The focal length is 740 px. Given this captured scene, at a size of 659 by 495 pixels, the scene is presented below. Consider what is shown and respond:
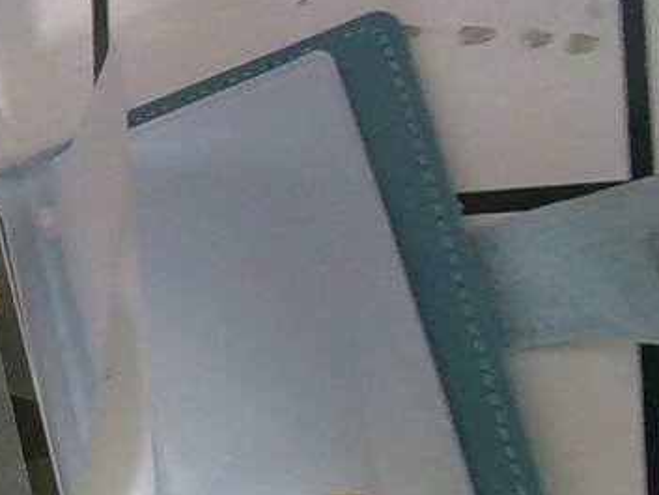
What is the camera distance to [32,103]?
0.508 ft

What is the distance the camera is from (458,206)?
0.429 feet

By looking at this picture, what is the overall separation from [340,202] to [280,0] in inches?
1.62

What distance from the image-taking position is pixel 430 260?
5.15 inches

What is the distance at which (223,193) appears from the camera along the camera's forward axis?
0.142m

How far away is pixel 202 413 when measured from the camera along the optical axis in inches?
5.51

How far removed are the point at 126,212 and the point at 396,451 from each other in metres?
0.070

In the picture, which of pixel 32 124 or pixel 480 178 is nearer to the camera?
pixel 480 178

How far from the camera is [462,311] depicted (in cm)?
12.9

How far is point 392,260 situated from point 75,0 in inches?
3.44

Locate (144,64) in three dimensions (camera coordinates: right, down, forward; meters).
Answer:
(-0.038, -0.038, 0.149)

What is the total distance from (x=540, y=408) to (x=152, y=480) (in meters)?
0.073

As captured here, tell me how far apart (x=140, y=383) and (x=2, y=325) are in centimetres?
3.1

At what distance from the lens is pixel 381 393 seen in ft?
0.440

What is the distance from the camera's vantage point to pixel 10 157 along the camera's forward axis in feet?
0.510

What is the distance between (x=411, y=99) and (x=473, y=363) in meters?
0.047

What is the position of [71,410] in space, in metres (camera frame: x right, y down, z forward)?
(-0.052, 0.033, 0.142)

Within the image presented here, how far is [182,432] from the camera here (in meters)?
0.141

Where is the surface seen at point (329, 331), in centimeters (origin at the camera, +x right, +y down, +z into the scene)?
(0.0, 1.5, 13.6)

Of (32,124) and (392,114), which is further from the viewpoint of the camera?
(32,124)
